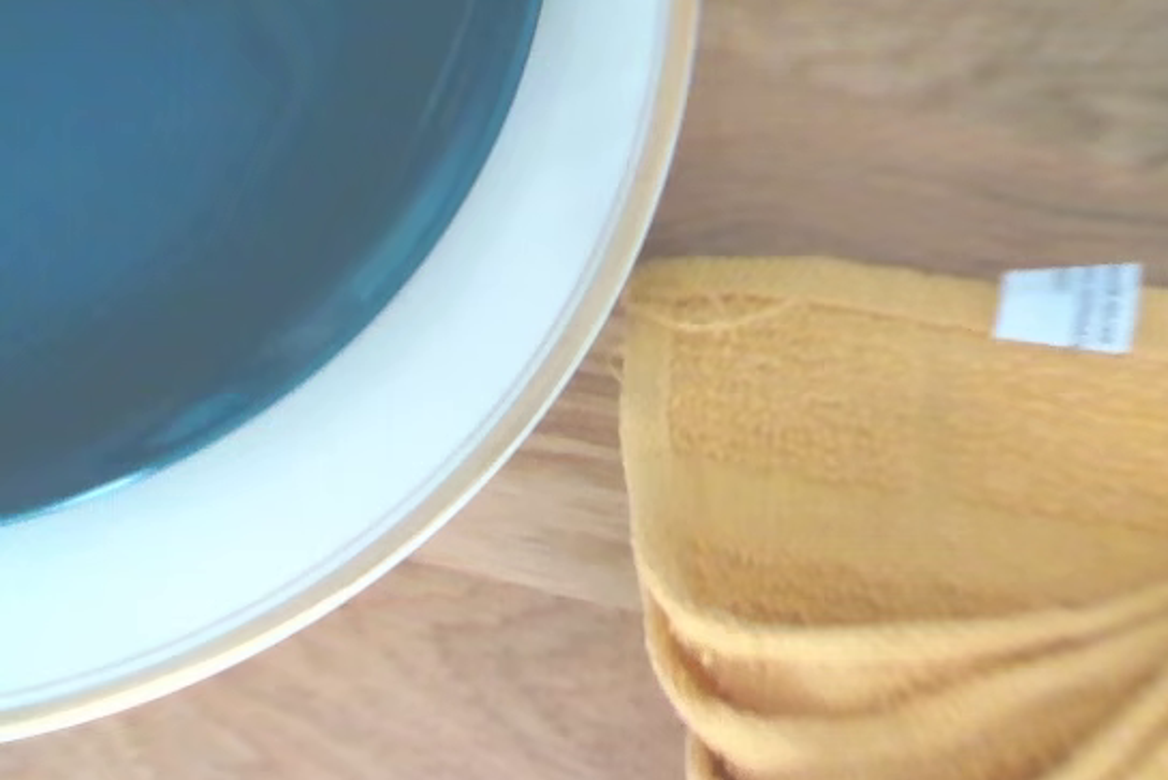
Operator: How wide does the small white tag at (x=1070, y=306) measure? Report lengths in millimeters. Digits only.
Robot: 15
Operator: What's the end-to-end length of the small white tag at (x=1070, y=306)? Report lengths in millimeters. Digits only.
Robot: 26
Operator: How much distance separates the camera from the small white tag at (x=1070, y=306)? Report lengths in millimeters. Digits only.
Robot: 238
